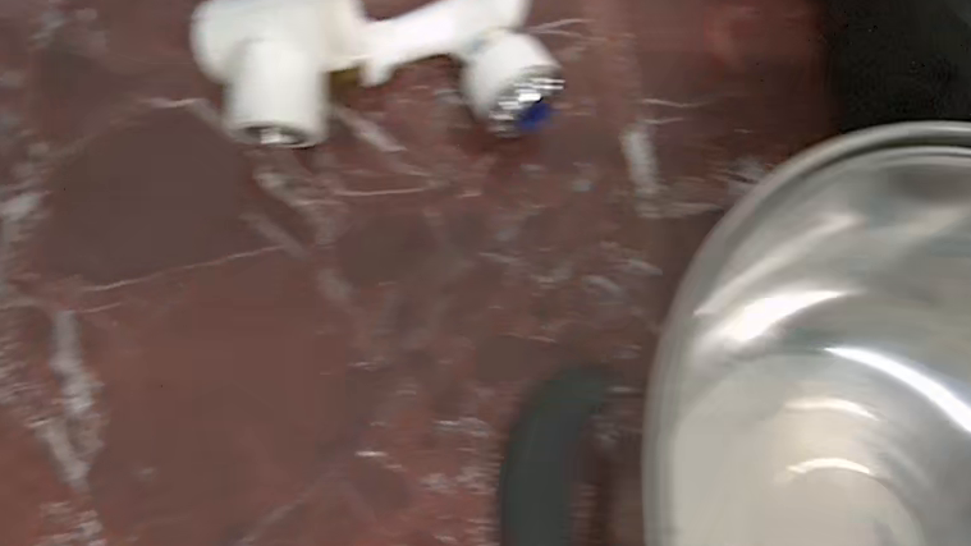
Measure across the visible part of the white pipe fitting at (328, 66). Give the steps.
Real span ≈ 13.8 cm
Opposite edges: (214, 81), (537, 39)
Apparent span = √((537 - 214)² + (81 - 39)²) = 326 px
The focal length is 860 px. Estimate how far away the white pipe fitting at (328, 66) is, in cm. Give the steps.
Distance from the camera = focal length · real span / apparent span = 860 · 13.8 / 326 = 36.4 cm
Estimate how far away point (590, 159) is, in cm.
40.8
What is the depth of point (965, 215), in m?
0.32
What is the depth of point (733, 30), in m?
0.45
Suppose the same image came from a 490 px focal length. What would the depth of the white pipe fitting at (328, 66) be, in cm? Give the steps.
Distance from the camera = focal length · real span / apparent span = 490 · 13.8 / 326 = 20.7 cm
